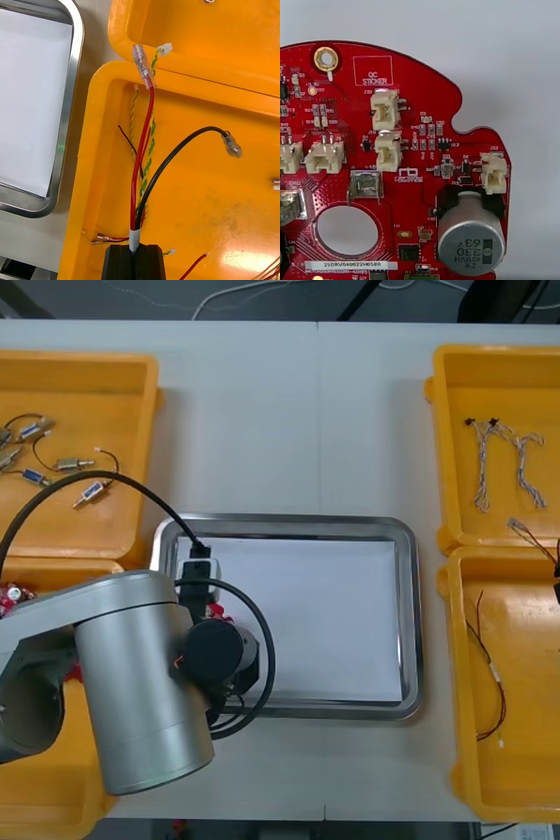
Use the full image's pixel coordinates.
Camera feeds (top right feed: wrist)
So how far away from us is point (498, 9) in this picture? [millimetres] 136 mm.
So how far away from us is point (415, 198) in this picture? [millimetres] 106 mm.
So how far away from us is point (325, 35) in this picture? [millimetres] 136 mm.
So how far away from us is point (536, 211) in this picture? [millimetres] 162 mm.
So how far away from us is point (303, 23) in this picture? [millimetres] 134 mm.
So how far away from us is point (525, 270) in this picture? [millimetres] 170 mm.
